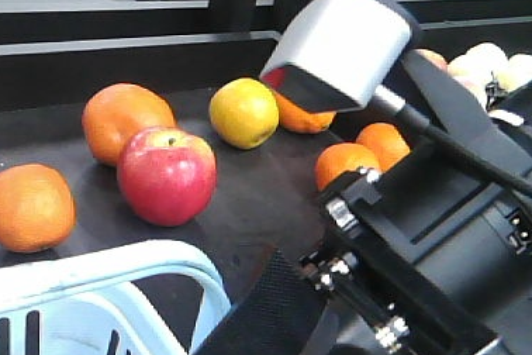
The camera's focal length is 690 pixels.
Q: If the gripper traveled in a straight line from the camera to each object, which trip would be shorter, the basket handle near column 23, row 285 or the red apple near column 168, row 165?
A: The basket handle
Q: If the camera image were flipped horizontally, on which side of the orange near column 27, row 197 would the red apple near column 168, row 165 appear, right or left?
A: Left
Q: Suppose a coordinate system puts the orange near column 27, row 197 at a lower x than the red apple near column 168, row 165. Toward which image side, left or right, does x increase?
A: Right
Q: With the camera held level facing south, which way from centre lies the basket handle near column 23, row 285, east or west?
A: East
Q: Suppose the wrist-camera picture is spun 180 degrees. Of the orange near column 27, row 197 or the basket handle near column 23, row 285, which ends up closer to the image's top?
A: The basket handle
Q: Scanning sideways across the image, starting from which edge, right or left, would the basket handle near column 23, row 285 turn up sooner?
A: Left
